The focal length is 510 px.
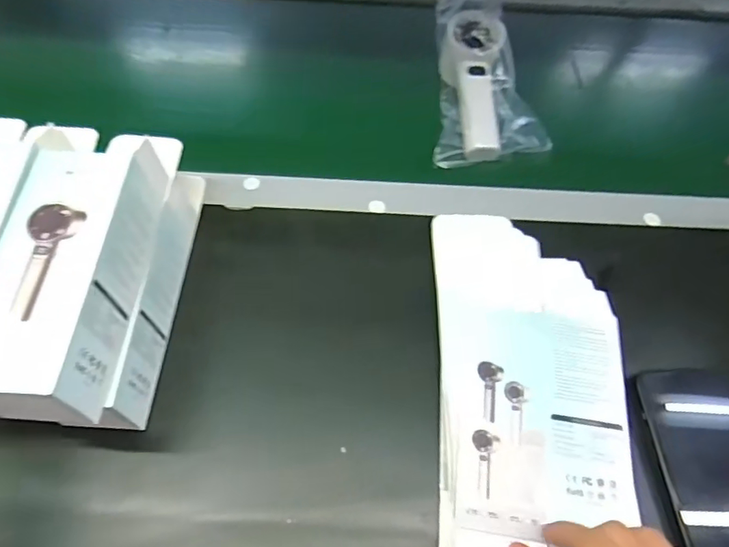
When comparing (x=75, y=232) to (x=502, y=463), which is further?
(x=502, y=463)

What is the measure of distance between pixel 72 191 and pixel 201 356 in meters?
0.15

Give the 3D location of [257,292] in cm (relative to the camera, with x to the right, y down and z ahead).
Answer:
(-8.9, 1.6, 42.3)

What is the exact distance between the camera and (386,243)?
45.1 cm

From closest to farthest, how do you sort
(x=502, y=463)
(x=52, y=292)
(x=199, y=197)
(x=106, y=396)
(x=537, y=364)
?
1. (x=52, y=292)
2. (x=106, y=396)
3. (x=502, y=463)
4. (x=537, y=364)
5. (x=199, y=197)

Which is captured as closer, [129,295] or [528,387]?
[129,295]

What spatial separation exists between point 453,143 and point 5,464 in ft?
1.53

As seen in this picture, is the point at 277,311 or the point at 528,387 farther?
the point at 277,311

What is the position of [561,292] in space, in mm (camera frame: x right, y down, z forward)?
(156, 16, 409)

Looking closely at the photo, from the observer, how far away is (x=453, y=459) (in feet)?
1.15

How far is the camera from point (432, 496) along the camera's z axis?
349 millimetres

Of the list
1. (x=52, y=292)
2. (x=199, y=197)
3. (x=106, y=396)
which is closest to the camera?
(x=52, y=292)

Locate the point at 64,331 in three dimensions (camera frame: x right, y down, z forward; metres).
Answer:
(-0.160, 0.031, 0.267)

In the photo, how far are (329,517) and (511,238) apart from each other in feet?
0.88

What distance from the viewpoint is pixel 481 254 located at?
43.2 cm

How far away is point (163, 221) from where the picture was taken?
1.253ft

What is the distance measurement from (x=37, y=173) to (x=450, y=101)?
0.40m

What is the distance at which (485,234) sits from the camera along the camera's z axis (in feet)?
1.46

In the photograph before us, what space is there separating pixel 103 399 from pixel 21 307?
0.236 ft

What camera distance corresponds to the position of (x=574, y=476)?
0.34m

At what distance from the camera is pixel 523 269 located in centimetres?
42.1

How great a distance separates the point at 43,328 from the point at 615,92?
1.35 m

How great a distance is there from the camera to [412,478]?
359mm
